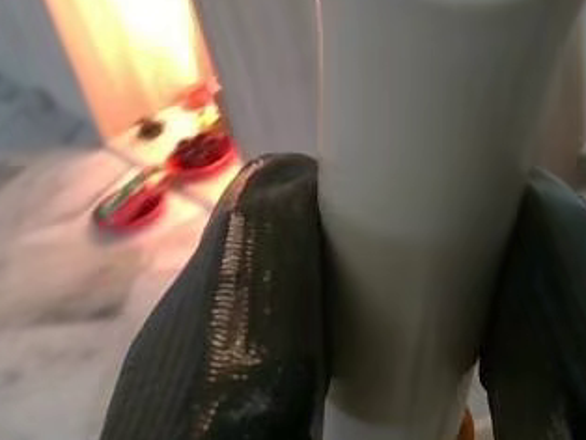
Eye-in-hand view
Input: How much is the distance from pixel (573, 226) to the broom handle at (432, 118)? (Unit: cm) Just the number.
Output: 1.8
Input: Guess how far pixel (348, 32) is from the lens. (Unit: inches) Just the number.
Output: 2.5
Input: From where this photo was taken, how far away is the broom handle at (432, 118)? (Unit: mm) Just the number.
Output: 64
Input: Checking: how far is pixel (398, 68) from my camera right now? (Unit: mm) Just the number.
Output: 62
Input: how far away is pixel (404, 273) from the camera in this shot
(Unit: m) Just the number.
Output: 0.077
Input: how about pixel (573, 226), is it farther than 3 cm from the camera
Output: Yes.
